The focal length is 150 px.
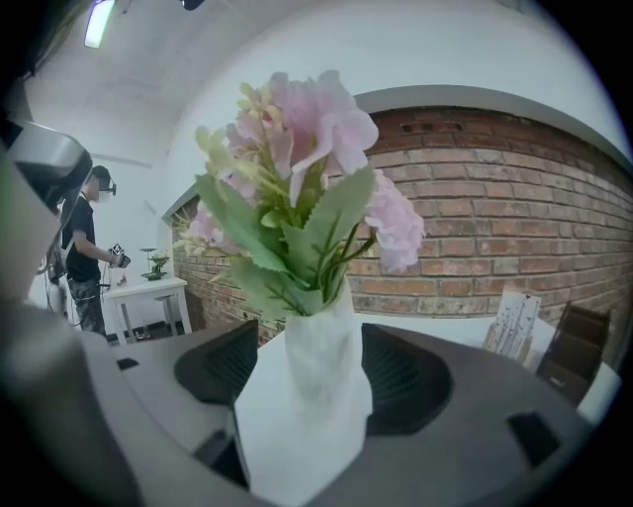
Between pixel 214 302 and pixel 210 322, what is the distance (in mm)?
245

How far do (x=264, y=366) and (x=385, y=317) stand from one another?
0.370 meters

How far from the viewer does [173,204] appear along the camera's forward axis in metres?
1.038

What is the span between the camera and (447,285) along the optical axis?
0.343 m

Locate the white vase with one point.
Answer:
(314, 395)

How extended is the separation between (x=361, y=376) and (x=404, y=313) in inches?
11.44

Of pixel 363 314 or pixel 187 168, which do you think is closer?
pixel 363 314

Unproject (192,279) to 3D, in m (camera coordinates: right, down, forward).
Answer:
(-1.042, 0.242, 1.123)

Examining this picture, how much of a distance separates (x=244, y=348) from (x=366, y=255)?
44.6cm

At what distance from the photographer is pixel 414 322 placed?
1.206ft

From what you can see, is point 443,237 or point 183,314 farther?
point 183,314

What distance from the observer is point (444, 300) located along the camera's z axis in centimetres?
34.6

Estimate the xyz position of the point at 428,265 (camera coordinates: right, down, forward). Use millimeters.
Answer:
(350, 39, 371)

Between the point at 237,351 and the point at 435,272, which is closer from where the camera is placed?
the point at 237,351

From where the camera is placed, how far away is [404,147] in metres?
0.380

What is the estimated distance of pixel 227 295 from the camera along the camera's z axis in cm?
83.9

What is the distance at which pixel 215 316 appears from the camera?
3.137 ft

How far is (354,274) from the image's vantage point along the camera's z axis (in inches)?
18.93
